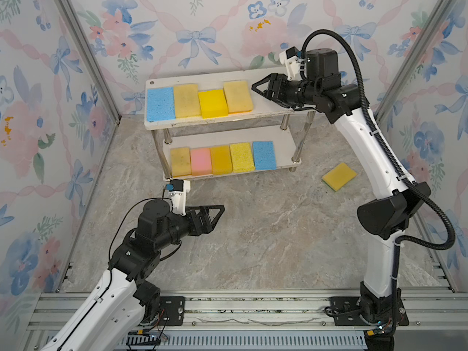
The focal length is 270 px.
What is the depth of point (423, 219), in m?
0.982
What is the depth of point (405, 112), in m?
1.093
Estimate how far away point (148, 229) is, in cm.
57.2
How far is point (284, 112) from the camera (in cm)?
77.3
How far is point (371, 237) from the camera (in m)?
0.588
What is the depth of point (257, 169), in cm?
97.1
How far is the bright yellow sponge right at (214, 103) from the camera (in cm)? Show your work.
True span ≈ 7.4 cm
Edges: (200, 105), (227, 101)
Span in the image = √((227 - 200)² + (105 - 101)²) = 27 px
Depth = focal length · true span / span in the image = 270 · 7.4 / 27 = 74.0 cm
